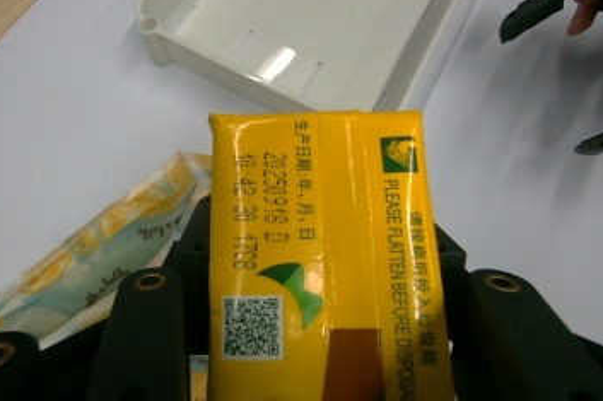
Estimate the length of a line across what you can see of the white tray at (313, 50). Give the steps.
Real span ≈ 23.5 cm
Edges: (151, 51), (446, 51)
Span in pixels = 446 - 151 = 295 px
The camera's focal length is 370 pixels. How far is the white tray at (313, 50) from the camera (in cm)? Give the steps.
Distance from the camera = focal length × real span / span in pixels = 370 × 23.5 / 295 = 29.5 cm
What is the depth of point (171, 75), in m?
0.290
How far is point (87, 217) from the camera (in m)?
0.253
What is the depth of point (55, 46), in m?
0.300
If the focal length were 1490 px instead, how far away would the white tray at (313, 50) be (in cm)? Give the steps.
Distance from the camera = focal length × real span / span in pixels = 1490 × 23.5 / 295 = 118.7 cm
